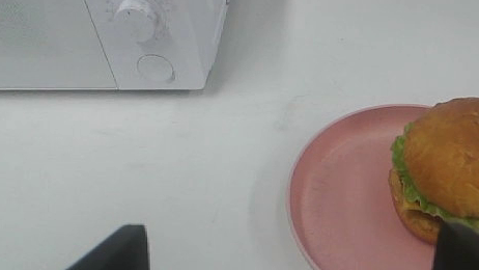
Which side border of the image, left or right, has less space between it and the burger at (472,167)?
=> Right.
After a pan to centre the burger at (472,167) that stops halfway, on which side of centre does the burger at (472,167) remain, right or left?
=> Right.
